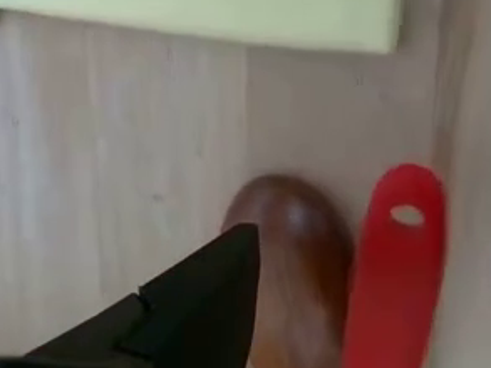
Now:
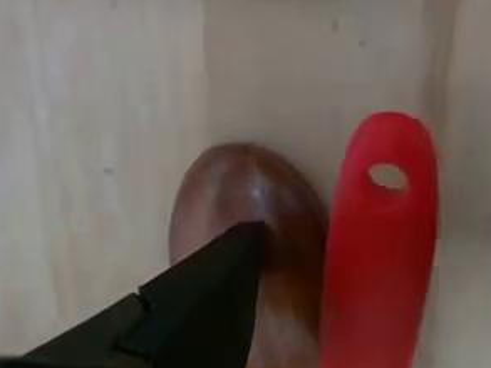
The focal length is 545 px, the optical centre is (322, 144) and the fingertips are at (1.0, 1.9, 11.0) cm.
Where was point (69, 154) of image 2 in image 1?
[124, 182]
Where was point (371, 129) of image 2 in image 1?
[392, 177]
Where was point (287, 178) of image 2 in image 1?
[318, 206]
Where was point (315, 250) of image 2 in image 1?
[342, 268]
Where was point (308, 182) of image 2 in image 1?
[337, 210]
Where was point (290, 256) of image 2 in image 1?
[319, 276]
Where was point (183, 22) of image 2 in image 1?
[229, 73]
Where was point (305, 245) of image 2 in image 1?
[333, 266]
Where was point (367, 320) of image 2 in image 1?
[386, 332]
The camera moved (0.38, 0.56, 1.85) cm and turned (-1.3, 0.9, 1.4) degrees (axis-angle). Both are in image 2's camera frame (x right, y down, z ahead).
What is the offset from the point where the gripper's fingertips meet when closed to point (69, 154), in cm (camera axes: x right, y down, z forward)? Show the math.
In image 1: (124, 182)
Lens distortion: small
With the camera's turn undone = (124, 182) rotated by (1.3, -0.9, -1.4) degrees = (115, 175)
Disparity in x = 115 - 69 = 46 px
Pixels from centre = 115 - 322 = -207 px
Depth = (focal length · move right - pixels from centre · move ahead) / disparity = (545 · 0.38 - (-207) · 1.85) / 46 = (207.1 - (-382.95)) / 46 = 590.05 / 46 = 12.8 cm
Right of the camera = (x - centre x) · depth / focal length = (69 - 322) · 12.8 / 545 = -5.9 cm
Down from the camera = (y - centre y) · depth / focal length = (154 - 144) · 12.8 / 545 = 0.2 cm
From the fingertips = (right, down, depth) - fingertips = (-5.9, 0.2, 12.8) - (1.0, 1.9, 11.0) = (-6.9, -1.7, 1.8) cm
Would closing now pinch that exact spot? no
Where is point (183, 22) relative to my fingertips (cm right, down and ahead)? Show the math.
In image 1: (229, 73)
Lens distortion: small
With the camera's turn undone = (229, 73) rotated by (1.3, -0.9, -1.4) degrees = (218, 63)
Disparity in y = 63 - 22 = 41 px
Pixels from centre = 63 - 144 = -81 px
Depth = (focal length · move down - pixels from centre · move ahead) / disparity = (545 · 0.56 - (-81) · 1.85) / 41 = (305.2 - (-149.85)) / 41 = 455.05 / 41 = 11.1 cm
Right of the camera = (x - centre x) · depth / focal length = (183 - 322) · 11.1 / 545 = -2.8 cm
Down from the camera = (y - centre y) · depth / focal length = (22 - 144) · 11.1 / 545 = -2.5 cm
From the fingertips = (right, down, depth) - fingertips = (-2.8, -2.5, 11.1) - (1.0, 1.9, 11.0) = (-3.8, -4.4, 0.1) cm
Would closing now pinch that exact spot? no
